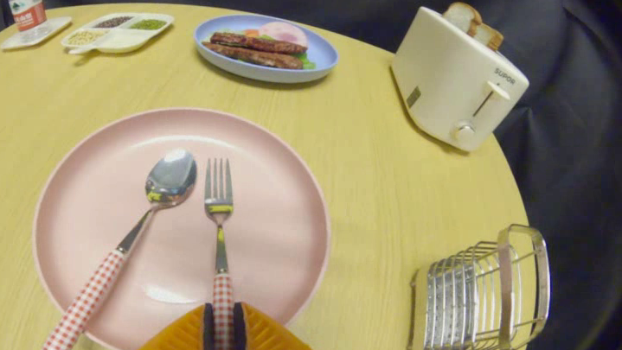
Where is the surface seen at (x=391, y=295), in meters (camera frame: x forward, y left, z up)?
(0.201, -0.072, -0.108)

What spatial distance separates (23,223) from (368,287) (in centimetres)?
27.6

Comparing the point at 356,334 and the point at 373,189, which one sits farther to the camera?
the point at 373,189

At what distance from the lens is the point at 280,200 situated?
0.680 feet

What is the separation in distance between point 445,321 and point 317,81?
340 mm

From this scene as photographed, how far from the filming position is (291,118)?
286 mm

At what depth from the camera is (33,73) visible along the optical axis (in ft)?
0.668

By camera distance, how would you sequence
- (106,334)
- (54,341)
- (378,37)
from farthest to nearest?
(378,37)
(106,334)
(54,341)

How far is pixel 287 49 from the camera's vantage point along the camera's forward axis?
0.322m

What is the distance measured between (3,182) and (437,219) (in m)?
0.422

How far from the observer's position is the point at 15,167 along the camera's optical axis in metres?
0.138

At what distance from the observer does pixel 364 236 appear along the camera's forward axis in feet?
0.741

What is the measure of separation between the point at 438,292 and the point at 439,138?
0.813 feet

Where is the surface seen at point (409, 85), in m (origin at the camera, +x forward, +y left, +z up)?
(0.374, -0.153, 0.148)

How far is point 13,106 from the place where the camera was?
167mm

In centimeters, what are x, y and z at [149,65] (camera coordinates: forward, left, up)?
(27.5, 18.7, 16.1)

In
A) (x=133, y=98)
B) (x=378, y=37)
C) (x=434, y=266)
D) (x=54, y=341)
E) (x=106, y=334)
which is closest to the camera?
(x=54, y=341)

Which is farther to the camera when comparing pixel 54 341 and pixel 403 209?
pixel 403 209

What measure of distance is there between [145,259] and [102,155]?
0.327 feet

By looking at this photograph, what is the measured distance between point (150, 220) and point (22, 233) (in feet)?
0.364

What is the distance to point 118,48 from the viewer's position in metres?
0.259

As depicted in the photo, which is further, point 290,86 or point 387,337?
point 290,86

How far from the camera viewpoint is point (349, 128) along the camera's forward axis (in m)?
0.310
